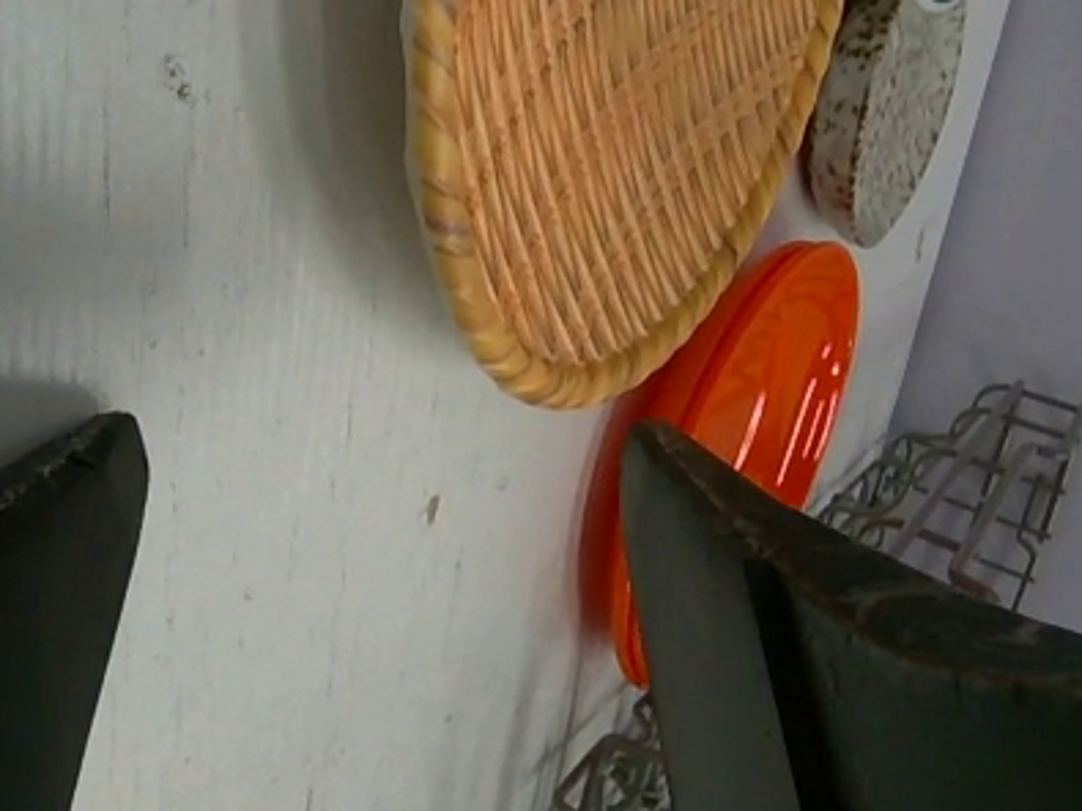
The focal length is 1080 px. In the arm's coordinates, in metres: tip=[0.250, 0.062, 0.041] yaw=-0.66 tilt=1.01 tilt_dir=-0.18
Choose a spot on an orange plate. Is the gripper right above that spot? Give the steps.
Orange plate: at (751, 387)
Where the gripper would land: (223, 374)
Offset right in the image ≈ 0.207 m
Offset up in the image ≈ -0.097 m
Image right, in the arm's axes = (cos(yaw), sin(yaw)) = (cos(-0.66), sin(-0.66)) = (0.790, -0.613)
Image up, in the arm's axes = (-sin(yaw), cos(yaw)) = (0.613, 0.790)
Move = offset right * image right + offset up * image up = 0.207 * (0.790, -0.613) + (-0.097) * (0.613, 0.790) = (0.104, -0.204) m
Target = tip + move = (0.250, 0.062) + (0.104, -0.204) = (0.354, -0.142) m
Length of the move = sqrt(0.104^2 + (-0.204)^2) = 0.229 m
Lined up (within 0.02 m)? 0.229 >= 0.02, so no
